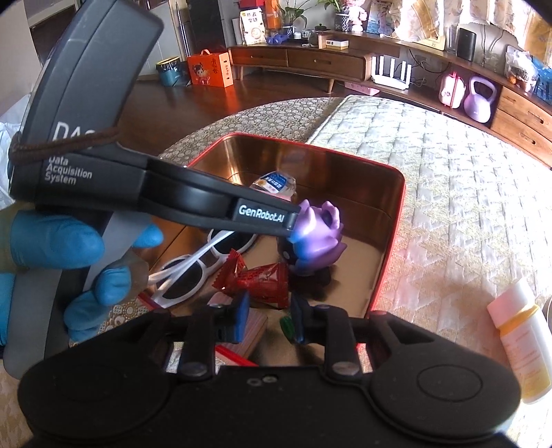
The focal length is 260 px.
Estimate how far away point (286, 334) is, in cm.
17.6
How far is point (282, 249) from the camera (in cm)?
18.6
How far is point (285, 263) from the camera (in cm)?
19.0
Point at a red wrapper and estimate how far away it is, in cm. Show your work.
Pixel: (265, 283)
Edges: (220, 269), (287, 287)
Size in the image = sqrt((287 - 220)**2 + (287 - 269)**2) = 69 px
Actual size ~ 5.2 cm
Distance = focal length * actual size / size in the image = 260 * 5.2 / 69 = 19.6 cm
